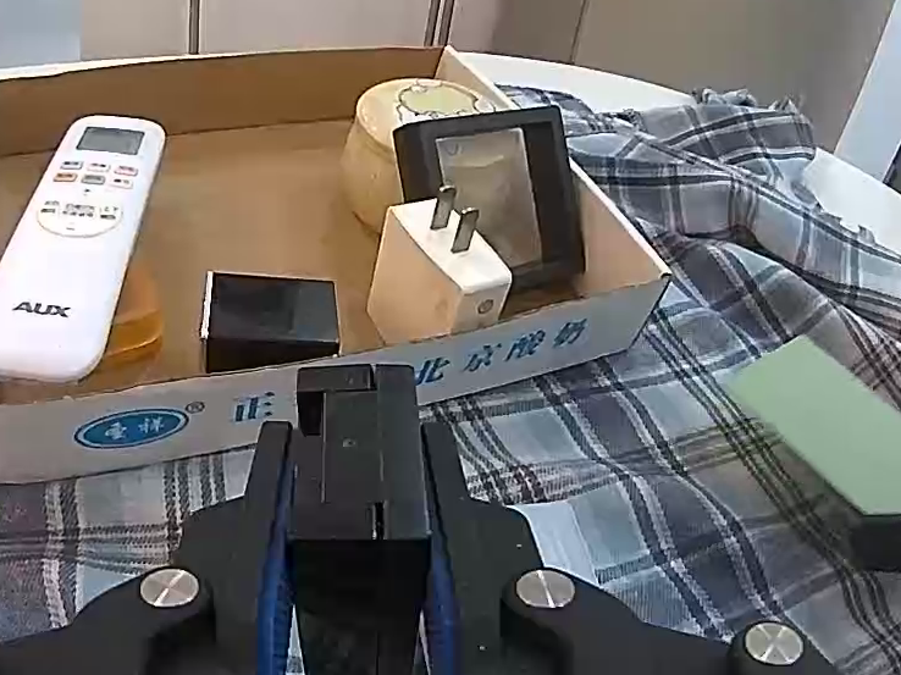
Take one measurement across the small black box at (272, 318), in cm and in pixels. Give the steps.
Actual size ~ 4.1 cm
Edge pixels: (203, 323), (337, 315)
Apparent size = sqrt((337 - 203)**2 + (323 - 315)**2) = 134 px
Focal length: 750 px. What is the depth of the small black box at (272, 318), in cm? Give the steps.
Distance from the camera = focal length * actual size / apparent size = 750 * 4.1 / 134 = 22.9 cm
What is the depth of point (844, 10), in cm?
121.1
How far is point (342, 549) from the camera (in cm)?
8.5
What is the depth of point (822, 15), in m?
1.187
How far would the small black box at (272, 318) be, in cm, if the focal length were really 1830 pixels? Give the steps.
Distance from the camera = focal length * actual size / apparent size = 1830 * 4.1 / 134 = 56.0 cm
